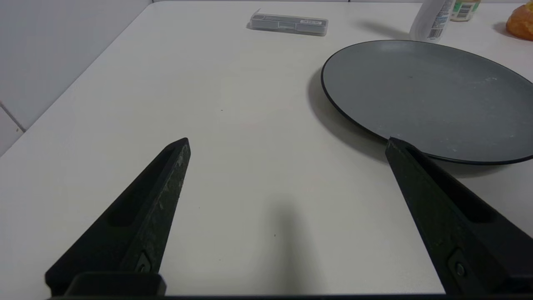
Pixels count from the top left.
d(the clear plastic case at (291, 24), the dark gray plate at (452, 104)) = 26.3 cm
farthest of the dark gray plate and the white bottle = the white bottle
